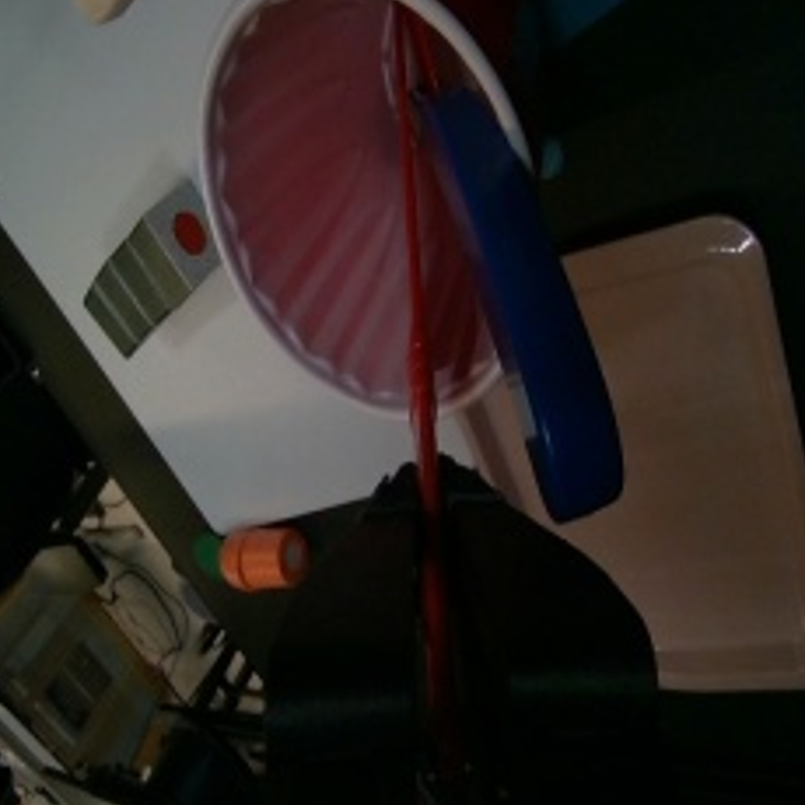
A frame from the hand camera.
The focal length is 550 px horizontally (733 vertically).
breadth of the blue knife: 1.6 centimeters.
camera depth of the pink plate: 25.6 centimeters.
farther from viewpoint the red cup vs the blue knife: The red cup.
